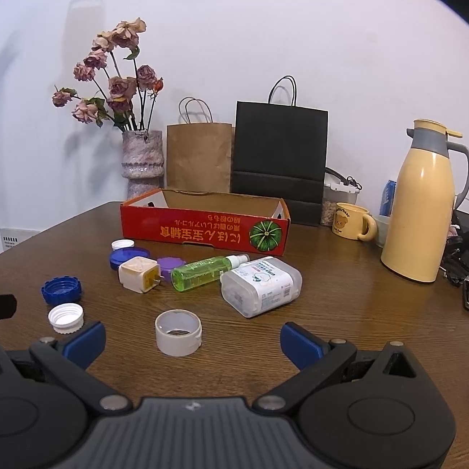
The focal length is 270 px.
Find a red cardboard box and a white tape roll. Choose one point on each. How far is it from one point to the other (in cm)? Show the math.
Red cardboard box: at (248, 223), depth ≈ 46.9 cm
White tape roll: at (180, 321), depth ≈ 27.2 cm
Difference in the image plane ≈ 16.9 cm
Depth difference = 46.9 - 27.2 = 19.7 cm
Straight-line distance = √(difference in the image plane² + depth difference²) = √(16.9² + 19.7²) = 26.0 cm
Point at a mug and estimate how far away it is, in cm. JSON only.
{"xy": [352, 220], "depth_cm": 58.4}
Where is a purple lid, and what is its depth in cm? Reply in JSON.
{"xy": [164, 266], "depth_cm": 38.4}
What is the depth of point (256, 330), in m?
0.284
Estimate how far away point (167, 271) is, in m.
0.376
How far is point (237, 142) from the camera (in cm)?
66.8
